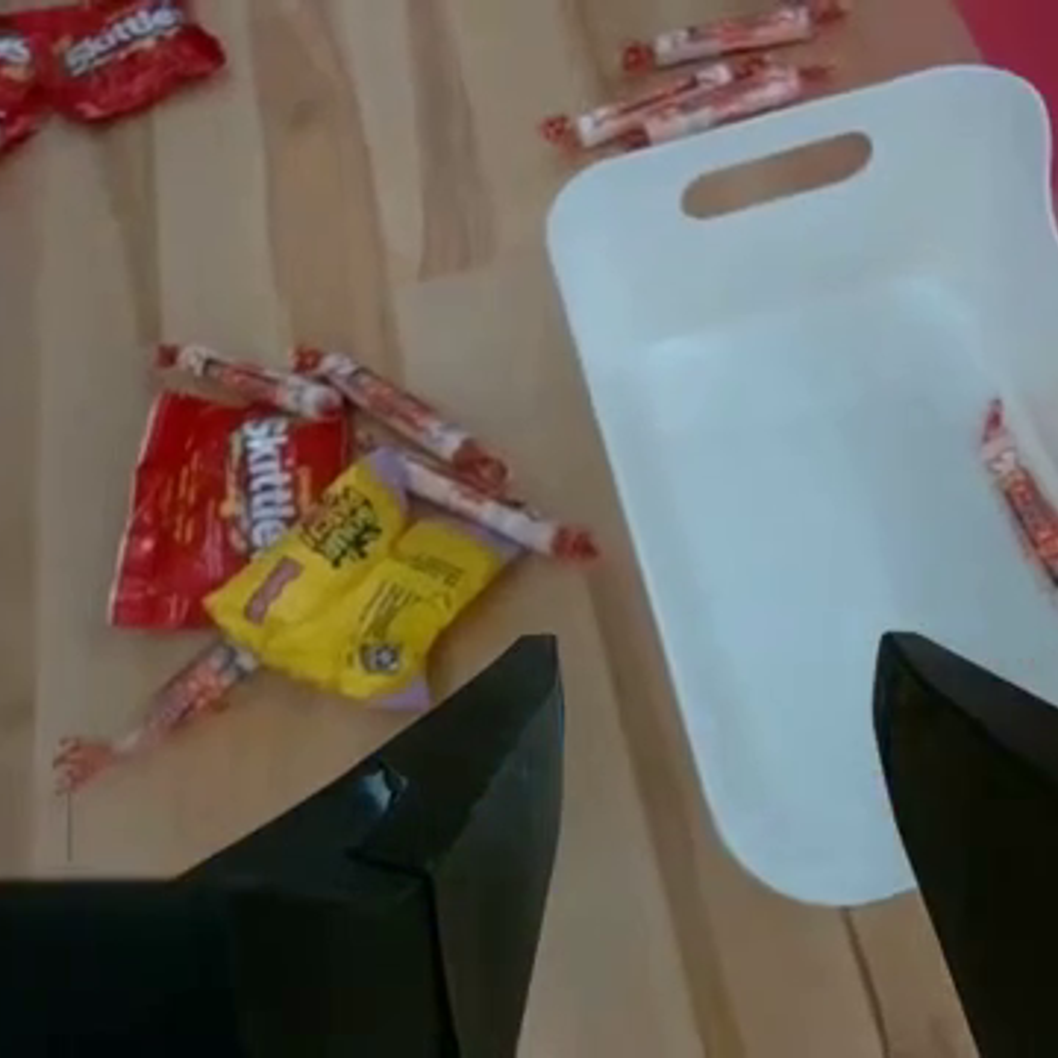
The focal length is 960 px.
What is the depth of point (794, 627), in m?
0.280
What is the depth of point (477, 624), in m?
0.293
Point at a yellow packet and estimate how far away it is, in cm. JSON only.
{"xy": [295, 577], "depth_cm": 27.6}
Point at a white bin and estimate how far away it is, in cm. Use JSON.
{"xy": [806, 327], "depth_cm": 32.0}
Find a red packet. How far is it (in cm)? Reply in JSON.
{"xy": [133, 48], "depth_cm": 40.4}
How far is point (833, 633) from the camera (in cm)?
27.8
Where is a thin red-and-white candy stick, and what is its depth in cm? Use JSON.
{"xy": [257, 383], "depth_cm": 32.2}
